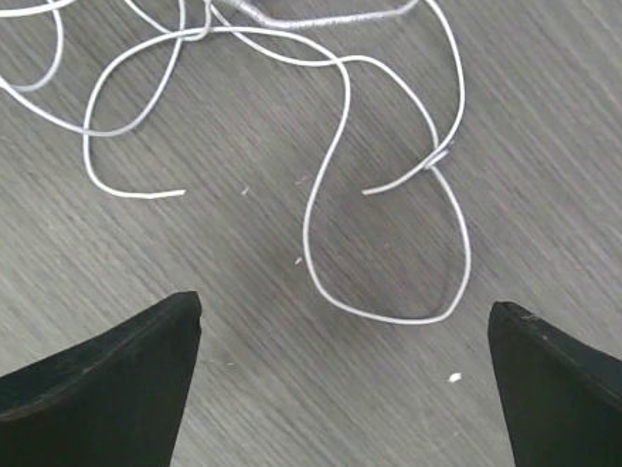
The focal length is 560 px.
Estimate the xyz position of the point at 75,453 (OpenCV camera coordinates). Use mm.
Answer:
(-36, 34, 87)

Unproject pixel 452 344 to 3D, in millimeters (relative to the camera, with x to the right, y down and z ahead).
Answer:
(58, 45, 223)

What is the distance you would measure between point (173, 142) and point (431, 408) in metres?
0.149

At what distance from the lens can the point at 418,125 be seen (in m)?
0.222

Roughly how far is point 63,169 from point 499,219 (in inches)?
6.87

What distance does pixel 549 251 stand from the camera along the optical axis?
0.727 feet

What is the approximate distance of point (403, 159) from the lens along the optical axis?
22.2 centimetres

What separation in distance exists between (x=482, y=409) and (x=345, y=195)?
0.345ft

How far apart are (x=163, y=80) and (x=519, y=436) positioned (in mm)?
180

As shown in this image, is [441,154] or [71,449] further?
[441,154]

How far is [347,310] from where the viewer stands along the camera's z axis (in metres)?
0.223

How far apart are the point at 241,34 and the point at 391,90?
63 mm

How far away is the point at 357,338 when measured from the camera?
0.224 m

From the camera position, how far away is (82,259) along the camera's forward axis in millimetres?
225

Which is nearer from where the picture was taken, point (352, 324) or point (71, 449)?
point (71, 449)

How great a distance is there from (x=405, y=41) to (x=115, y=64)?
114 millimetres

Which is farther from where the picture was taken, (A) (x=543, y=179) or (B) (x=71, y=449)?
(A) (x=543, y=179)

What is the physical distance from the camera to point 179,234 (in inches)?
8.82

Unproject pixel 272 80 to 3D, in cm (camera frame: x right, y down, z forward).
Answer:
(-1.5, -6.0, 22.2)

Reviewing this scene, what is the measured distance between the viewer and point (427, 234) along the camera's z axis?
22.2cm

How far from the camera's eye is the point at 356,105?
22.2 centimetres
